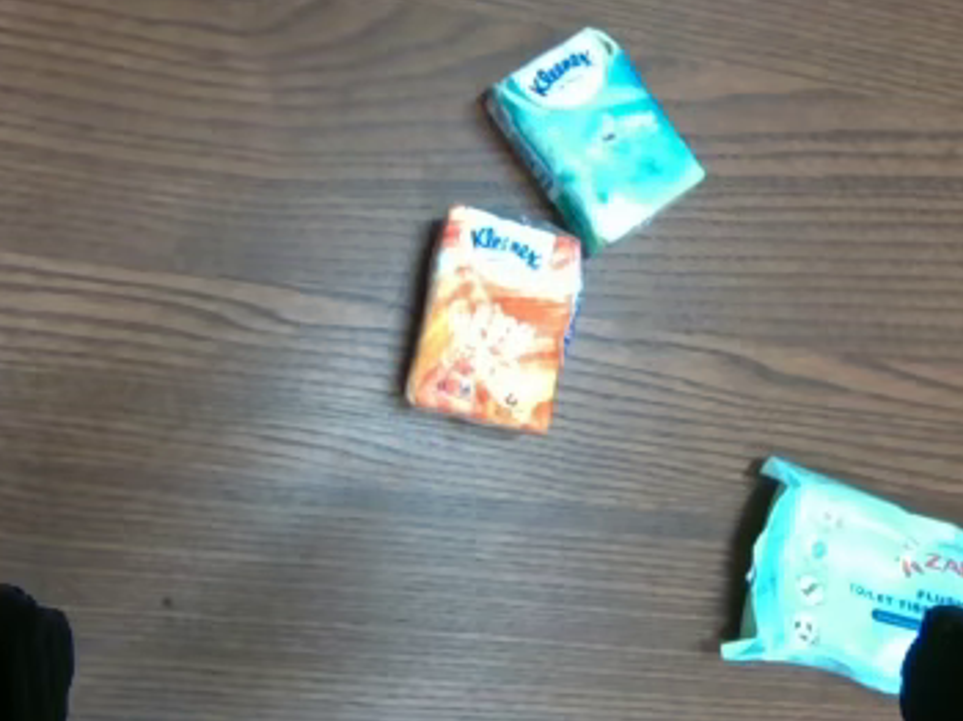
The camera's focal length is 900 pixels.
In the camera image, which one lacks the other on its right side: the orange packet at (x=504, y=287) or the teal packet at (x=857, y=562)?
The teal packet

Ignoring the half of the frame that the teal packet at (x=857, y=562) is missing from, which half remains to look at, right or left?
Right

